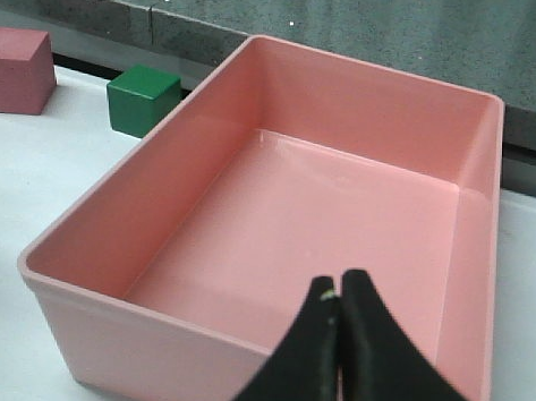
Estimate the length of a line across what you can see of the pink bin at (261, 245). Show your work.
True size ≈ 25.3 cm
Edges: (53, 223), (495, 243)
Apparent size = √((495 - 53)² + (243 - 223)²) = 442 px
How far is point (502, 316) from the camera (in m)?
0.43
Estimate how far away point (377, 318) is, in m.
0.09
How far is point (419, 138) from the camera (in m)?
0.53
